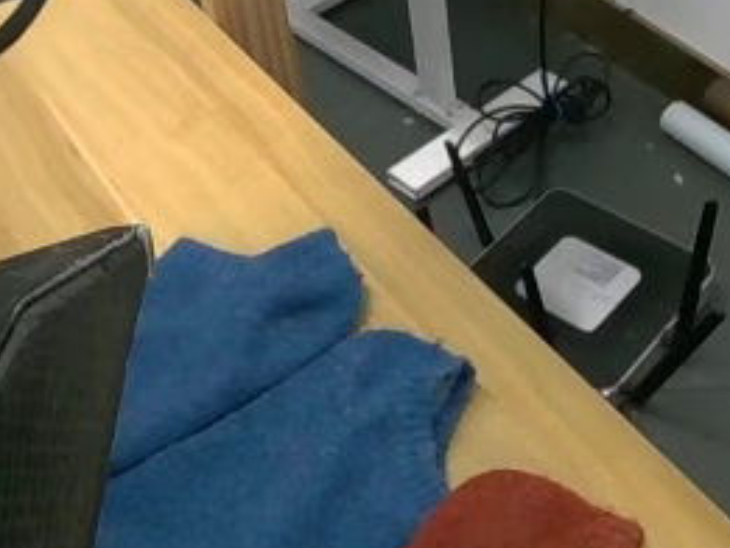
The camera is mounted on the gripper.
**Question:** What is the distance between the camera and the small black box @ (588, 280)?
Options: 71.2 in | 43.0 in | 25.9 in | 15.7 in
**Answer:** 43.0 in

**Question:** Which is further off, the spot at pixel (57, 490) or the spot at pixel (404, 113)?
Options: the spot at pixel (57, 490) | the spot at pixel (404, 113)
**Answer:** the spot at pixel (404, 113)

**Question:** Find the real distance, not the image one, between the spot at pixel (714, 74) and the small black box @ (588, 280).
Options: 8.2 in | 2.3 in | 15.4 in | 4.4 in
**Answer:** 15.4 in

